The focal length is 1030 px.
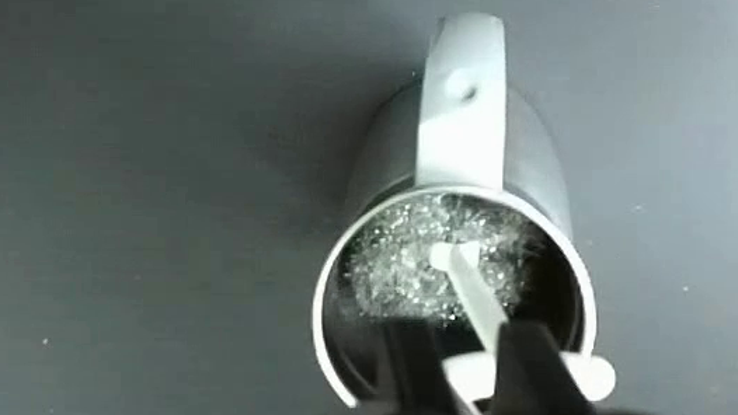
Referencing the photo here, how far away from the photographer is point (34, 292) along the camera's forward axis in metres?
0.575

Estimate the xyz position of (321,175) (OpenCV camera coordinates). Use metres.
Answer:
(-0.025, -0.016, 0.545)

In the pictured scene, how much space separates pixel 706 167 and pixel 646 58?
63 mm

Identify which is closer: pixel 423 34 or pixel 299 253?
pixel 423 34

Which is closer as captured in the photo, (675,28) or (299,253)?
(675,28)

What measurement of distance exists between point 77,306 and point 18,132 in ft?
0.339

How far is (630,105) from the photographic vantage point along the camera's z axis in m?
0.524

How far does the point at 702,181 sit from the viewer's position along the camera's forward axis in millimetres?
531

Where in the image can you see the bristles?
(408, 260)

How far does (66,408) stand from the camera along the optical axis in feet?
1.947

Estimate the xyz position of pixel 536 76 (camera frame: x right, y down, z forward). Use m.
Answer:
(0.082, -0.064, 0.524)

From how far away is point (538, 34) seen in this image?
0.519 metres

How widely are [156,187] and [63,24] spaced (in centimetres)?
9.7

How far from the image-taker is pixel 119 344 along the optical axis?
580 mm

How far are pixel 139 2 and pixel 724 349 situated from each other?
353mm

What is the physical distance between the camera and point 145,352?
0.579 metres

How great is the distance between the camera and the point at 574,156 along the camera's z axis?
53.2cm
